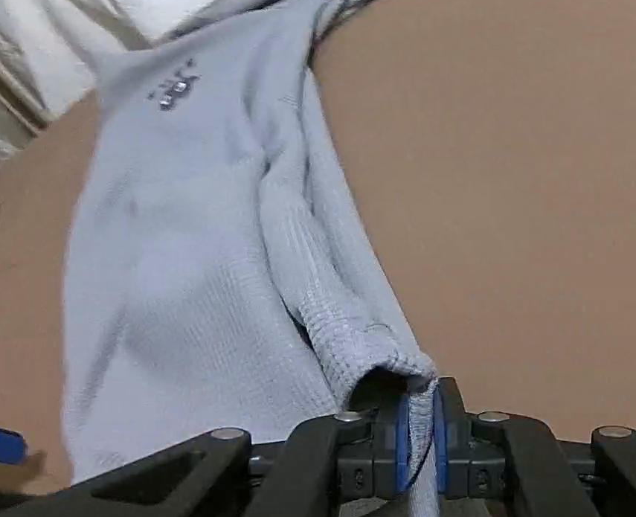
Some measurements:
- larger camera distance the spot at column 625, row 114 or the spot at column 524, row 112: the spot at column 524, row 112
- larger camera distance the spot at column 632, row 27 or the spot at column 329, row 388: the spot at column 632, row 27
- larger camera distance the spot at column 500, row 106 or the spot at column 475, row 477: the spot at column 500, row 106
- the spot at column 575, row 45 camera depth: 9 in
